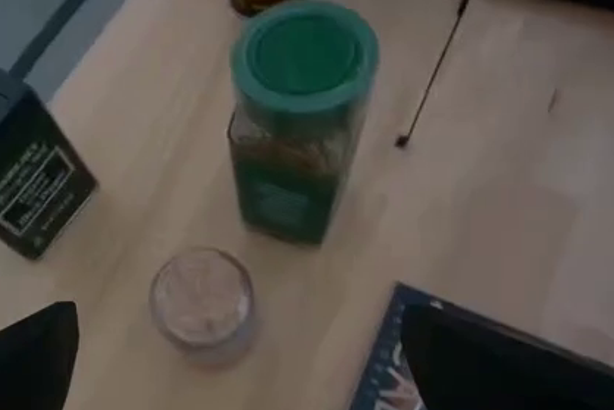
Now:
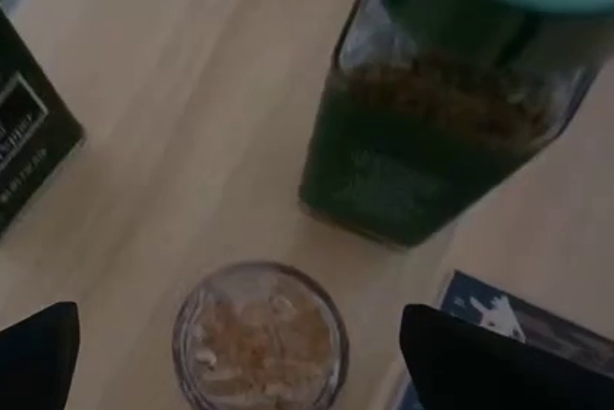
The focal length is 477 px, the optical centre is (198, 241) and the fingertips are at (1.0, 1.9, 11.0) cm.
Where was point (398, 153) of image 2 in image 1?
[275, 182]
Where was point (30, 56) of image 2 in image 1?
[63, 135]
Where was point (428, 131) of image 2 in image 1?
[282, 169]
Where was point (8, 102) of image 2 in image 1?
[49, 163]
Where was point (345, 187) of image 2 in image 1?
[259, 206]
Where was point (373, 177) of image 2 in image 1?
[268, 197]
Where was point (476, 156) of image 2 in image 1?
[310, 179]
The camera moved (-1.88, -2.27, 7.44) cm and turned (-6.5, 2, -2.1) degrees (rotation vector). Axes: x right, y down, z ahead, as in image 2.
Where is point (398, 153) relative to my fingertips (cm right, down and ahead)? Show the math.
In image 1: (275, 182)
Lens distortion: small
With the camera's turn undone = (275, 182) rotated by (6.5, -2, 2.1) degrees = (263, 129)
Disparity in x = 263 - 398 = -135 px
Pixels from centre = 263 - 198 = 65 px
Depth = (focal length * move right - pixels from centre * move ahead) / disparity = (477 * (-1.88) - 65 * 7.44) / (-135) = (-896.76 - 483.6) / (-135) = -1380.36 / (-135) = 10.2 cm
Right of the camera = (x - centre x) * depth / focal length = (398 - 198) * 10.2 / 477 = 4.3 cm
Down from the camera = (y - centre y) * depth / focal length = (153 - 241) * 10.2 / 477 = -1.9 cm
Offset = (right, down, depth) - fingertips = (4.3, -1.9, 10.2) - (1.0, 1.9, 11.0) = (3.3, -3.8, -0.8) cm
Is that point where the fingertips would close? no
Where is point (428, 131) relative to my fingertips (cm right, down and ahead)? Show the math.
In image 1: (282, 169)
Lens distortion: small
With the camera's turn undone = (282, 169) rotated by (6.5, -2, 2.1) degrees = (270, 116)
Disparity in x = 270 - 428 = -158 px
Pixels from centre = 270 - 198 = 72 px
Depth = (focal length * move right - pixels from centre * move ahead) / disparity = (477 * (-1.88) - 72 * 7.44) / (-158) = (-896.76 - 535.68) / (-158) = -1432.44 / (-158) = 9.1 cm
Right of the camera = (x - centre x) * depth / focal length = (428 - 198) * 9.1 / 477 = 4.4 cm
Down from the camera = (y - centre y) * depth / focal length = (131 - 241) * 9.1 / 477 = -2.1 cm
Offset = (right, down, depth) - fingertips = (4.4, -2.1, 9.1) - (1.0, 1.9, 11.0) = (3.4, -4.0, -1.9) cm
Is that point where the fingertips would close? no
